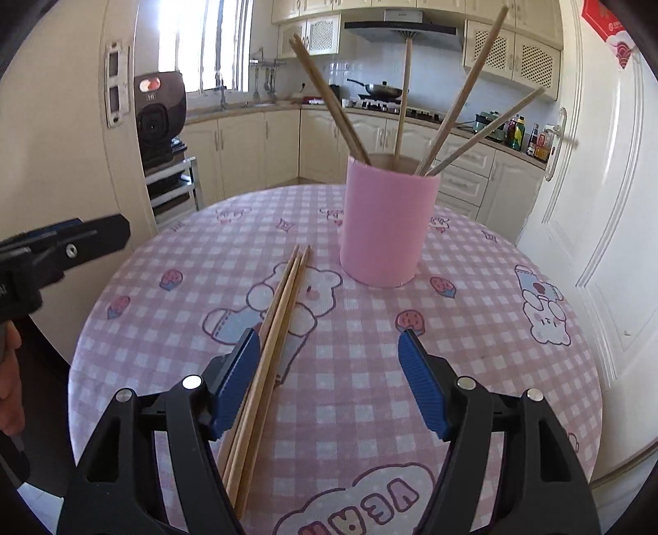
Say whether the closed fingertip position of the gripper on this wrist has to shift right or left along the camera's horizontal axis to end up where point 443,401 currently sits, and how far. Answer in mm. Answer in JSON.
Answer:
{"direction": "right", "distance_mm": 36}

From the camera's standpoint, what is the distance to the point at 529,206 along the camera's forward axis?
127.2 cm

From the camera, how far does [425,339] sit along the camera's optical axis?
18.6 cm

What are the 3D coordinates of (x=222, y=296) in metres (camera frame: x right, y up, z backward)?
(-0.093, -0.025, -0.210)

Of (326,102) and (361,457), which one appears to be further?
(326,102)

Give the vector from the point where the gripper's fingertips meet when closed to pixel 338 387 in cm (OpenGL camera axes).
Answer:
(0.5, -4.2, -2.4)

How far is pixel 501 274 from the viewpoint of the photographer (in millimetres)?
258

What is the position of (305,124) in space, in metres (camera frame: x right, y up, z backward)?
(-0.200, 1.243, -1.958)

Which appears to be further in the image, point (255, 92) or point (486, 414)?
point (255, 92)

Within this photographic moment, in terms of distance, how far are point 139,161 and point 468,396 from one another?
45.9cm

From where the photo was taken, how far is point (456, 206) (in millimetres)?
1624

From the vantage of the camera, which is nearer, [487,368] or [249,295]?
[487,368]

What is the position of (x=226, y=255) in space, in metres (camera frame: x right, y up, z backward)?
(-0.108, 0.013, -0.257)

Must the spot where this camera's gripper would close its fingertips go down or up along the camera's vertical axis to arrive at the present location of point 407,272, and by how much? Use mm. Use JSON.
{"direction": "up", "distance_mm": 32}

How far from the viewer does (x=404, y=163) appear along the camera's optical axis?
22.6 centimetres

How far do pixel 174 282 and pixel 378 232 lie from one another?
19.8 centimetres

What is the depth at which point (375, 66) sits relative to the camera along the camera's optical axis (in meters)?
1.77

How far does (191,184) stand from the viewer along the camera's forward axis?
2.620 ft

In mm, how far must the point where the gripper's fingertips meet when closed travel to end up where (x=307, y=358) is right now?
51

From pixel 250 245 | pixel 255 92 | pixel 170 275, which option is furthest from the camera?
pixel 255 92

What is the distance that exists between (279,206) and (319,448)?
0.31 metres

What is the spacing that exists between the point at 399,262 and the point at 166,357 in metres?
0.21

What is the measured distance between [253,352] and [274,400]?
0.06m

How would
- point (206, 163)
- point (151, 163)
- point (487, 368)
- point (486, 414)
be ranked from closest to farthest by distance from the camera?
point (486, 414) → point (487, 368) → point (151, 163) → point (206, 163)

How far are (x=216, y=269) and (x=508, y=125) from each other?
2.07 m

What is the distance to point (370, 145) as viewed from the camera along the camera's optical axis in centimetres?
176.1

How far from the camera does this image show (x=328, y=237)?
0.29 metres
